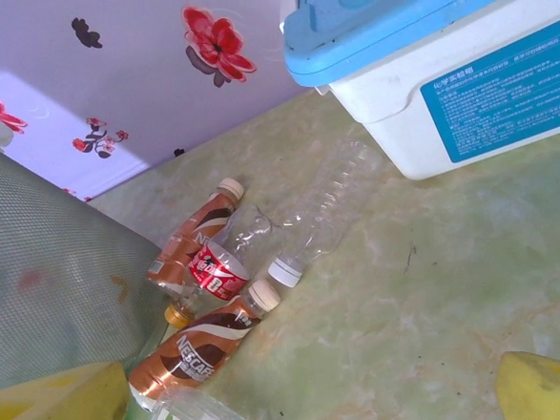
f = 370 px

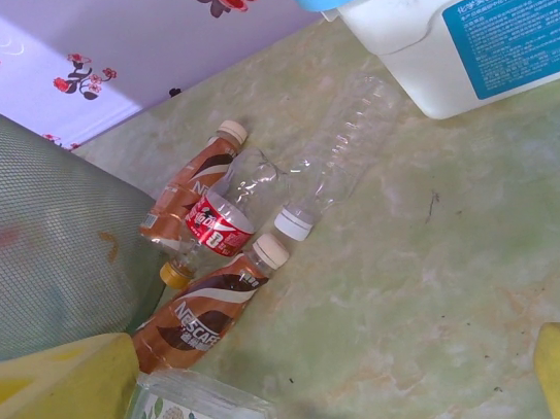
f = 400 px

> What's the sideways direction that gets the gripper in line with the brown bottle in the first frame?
left
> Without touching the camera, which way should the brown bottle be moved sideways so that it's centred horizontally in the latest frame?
right
